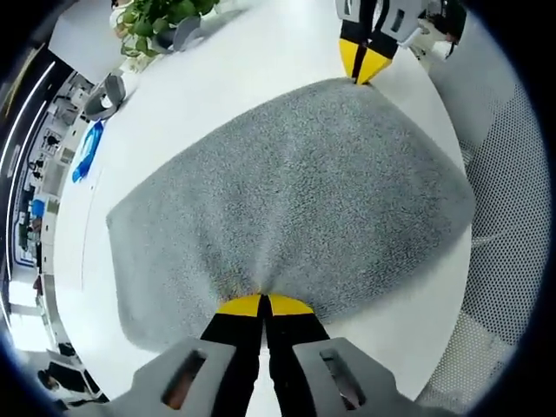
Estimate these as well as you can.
[INFO] estimated depth of the point at <320, 149>: 127 millimeters.
[INFO] distance the point at <320, 149> to the point at <200, 178>: 103 millimeters.
[INFO] point-to-point distance the point at <295, 173>–the point at <268, 233>: 46 millimeters.
[INFO] measured depth of the point at <200, 178>: 153 millimeters.
[INFO] the point at <167, 94> / the point at <311, 295> distance: 353 millimeters.
[INFO] depth reading for the point at <295, 173>: 127 millimeters.
[INFO] the point at <268, 233> depth: 122 millimeters.
[INFO] the point at <311, 295> camera depth: 105 millimeters.
